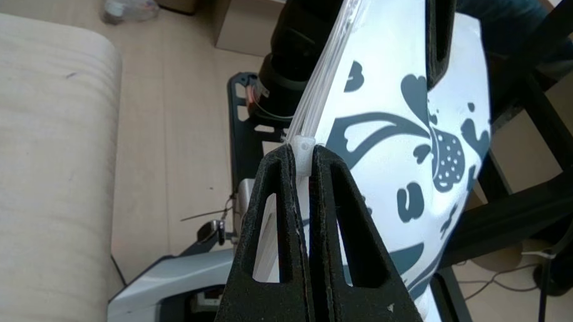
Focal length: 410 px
The z-distance from the camera to the surface at (34, 42) is 36.9 centimeters.
The camera sees the surface at (7, 51) at a depth of 35.0 centimeters.
From the lens, the surface at (230, 1) is about 149.5 centimeters away.
Seen from the camera, the surface at (183, 63) lies at a depth of 154.1 centimeters.
The picture puts the surface at (56, 222) at a depth of 28.4 centimeters.
